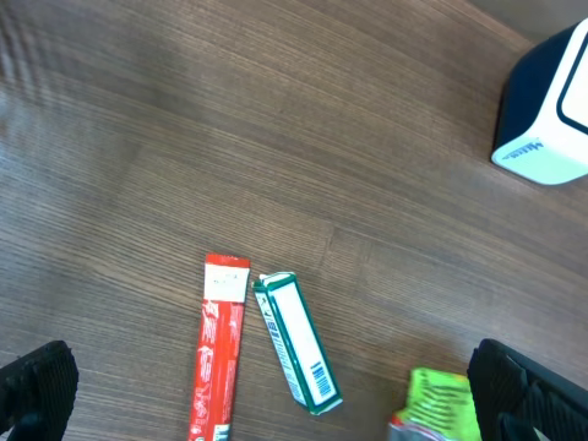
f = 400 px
Q1. For this image, determine the depth of pixel 440,201. Measure in mm.
A1. 371

Q2. In this picture, how far from the camera is pixel 228,322 in mm?
A2. 281

Q3. From the camera, how far is pixel 137,353 in mm?
A3. 267

